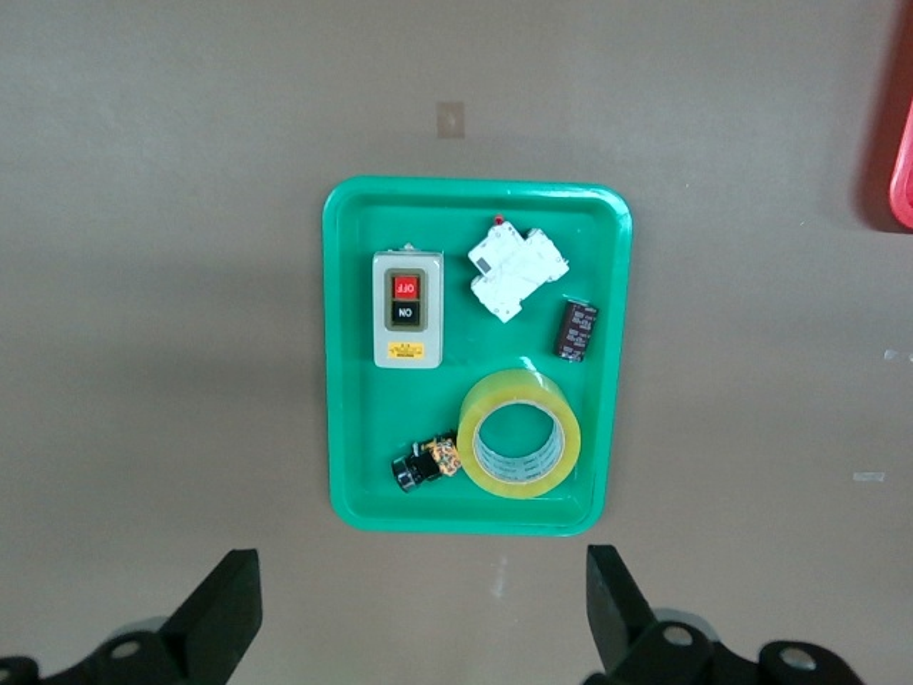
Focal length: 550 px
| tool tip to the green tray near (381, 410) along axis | 0.372 meters. |
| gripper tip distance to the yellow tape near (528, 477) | 0.361 meters. |
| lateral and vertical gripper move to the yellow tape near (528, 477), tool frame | 0.072 meters right, 0.088 meters down. |
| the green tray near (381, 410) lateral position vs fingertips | 0.067 meters left. |
